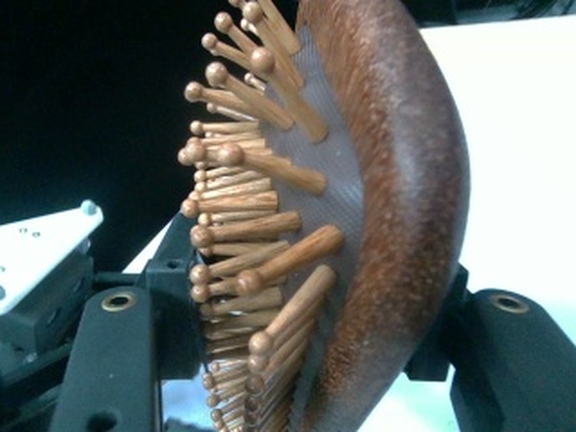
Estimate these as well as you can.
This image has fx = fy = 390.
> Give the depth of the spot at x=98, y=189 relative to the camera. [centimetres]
103.4 centimetres
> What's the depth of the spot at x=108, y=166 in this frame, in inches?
40.8 inches
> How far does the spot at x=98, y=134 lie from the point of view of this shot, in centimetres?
99.6 centimetres
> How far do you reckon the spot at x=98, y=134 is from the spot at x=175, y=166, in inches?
9.7 inches
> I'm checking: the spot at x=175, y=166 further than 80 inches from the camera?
no
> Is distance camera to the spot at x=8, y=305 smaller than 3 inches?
no
